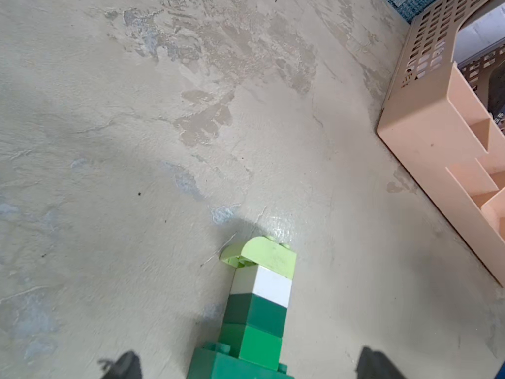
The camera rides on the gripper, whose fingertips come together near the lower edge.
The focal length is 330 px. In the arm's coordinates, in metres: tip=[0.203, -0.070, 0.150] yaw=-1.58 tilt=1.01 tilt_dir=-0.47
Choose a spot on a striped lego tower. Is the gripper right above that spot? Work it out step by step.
Striped lego tower: at (234, 366)
Where the gripper would land: (127, 347)
Offset right in the picture ≈ 0.054 m
Offset up in the picture ≈ -0.011 m
Picture right, in the arm's axes = (cos(yaw), sin(yaw)) = (cos(-1.58), sin(-1.58)) = (-0.009, -1.000)
Picture up, in the arm's axes = (-sin(yaw), cos(yaw)) = (1.000, -0.009)
Move = offset right · picture right + offset up · picture up = 0.054 · (-0.009, -1.000) + (-0.011) · (1.000, -0.009) = (-0.011, -0.054) m
New position = tip + move = (0.203, -0.070) + (-0.011, -0.054) = (0.192, -0.124) m
Distance to move = √((-0.011)² + (-0.054)²) = 0.055 m
Lined up (within 0.02 m)? 0.055 ≥ 0.02, so no
